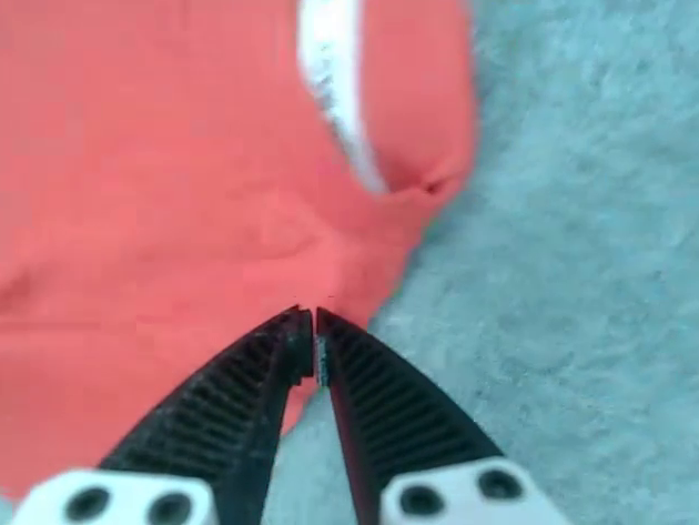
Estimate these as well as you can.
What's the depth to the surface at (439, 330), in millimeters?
~158mm
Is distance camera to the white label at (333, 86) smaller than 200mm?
Yes
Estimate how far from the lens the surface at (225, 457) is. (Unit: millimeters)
~84mm
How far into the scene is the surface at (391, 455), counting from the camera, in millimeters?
~86mm
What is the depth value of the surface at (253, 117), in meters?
~0.130m
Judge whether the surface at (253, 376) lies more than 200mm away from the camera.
No
